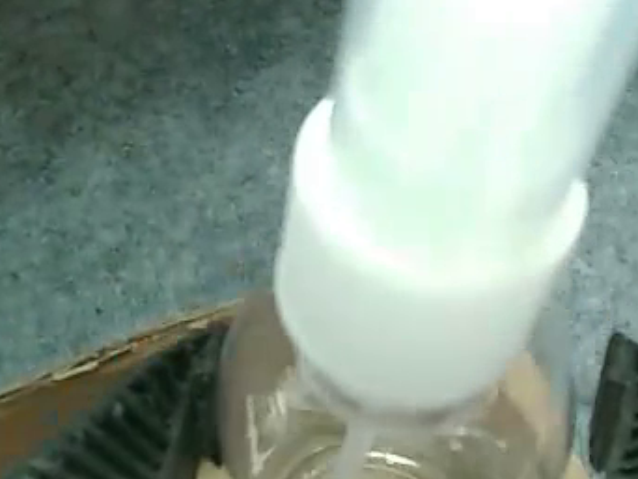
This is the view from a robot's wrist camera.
- which one closer to camera, the point at x=0, y=163 or the capped bottle at x=388, y=476? Format: JSON
- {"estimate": "capped bottle at x=388, y=476"}
- Could you tell me how far apart the point at x=299, y=461 and the capped bottle at x=388, y=476 really are? (Unit: centimetres) Format: JSON
- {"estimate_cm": 1}
- The point at x=112, y=306 is how far from the camera? (Unit: centimetres) Format: JSON
- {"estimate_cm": 20}
- The point at x=299, y=461 or the point at x=241, y=38, which one's closer? Format: JSON
- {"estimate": "point at x=299, y=461"}
- Based on this photo, what's the distance between the point at x=15, y=112 and the point at x=178, y=232? (Unit: centimetres) Format: JSON
- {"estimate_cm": 6}
- Find the distance between the point at x=112, y=306 and the point at x=165, y=95. (Unit: centimetres) Format: JSON
- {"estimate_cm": 6}
- what is distance of the point at x=178, y=232 to the camera
(Unit: centimetres) Format: JSON
- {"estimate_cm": 21}
